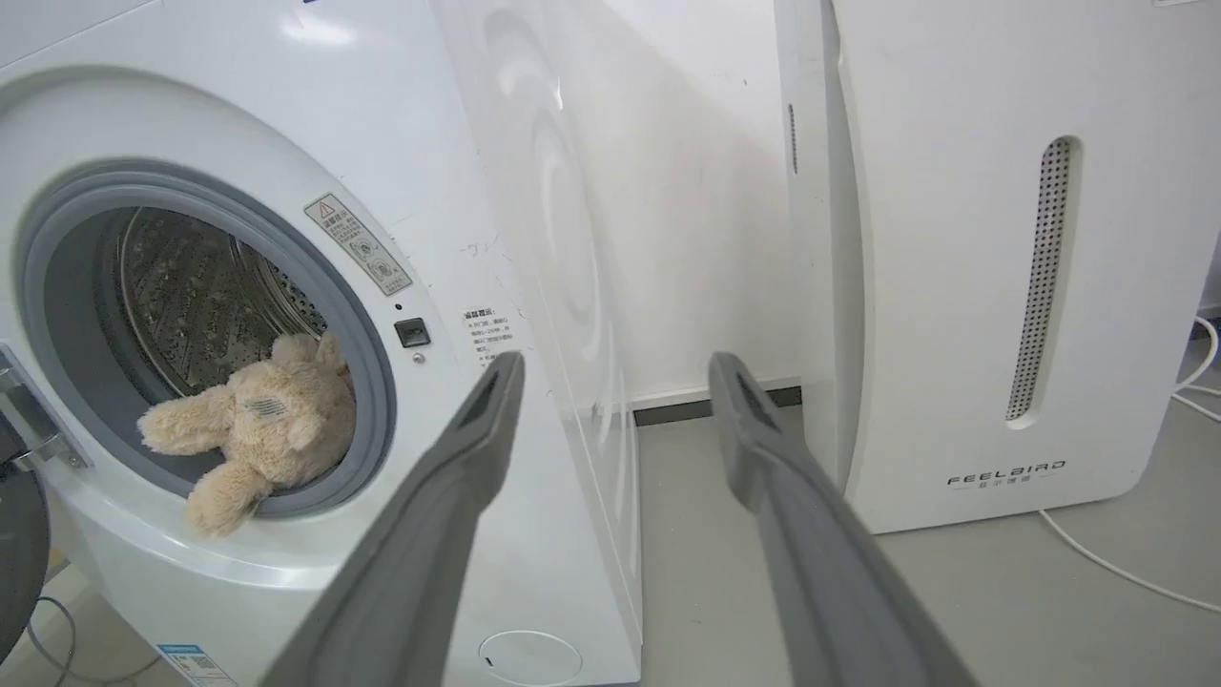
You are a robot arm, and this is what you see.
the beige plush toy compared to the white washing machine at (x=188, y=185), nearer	The white washing machine.
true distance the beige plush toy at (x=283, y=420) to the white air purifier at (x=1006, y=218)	28.1 in.
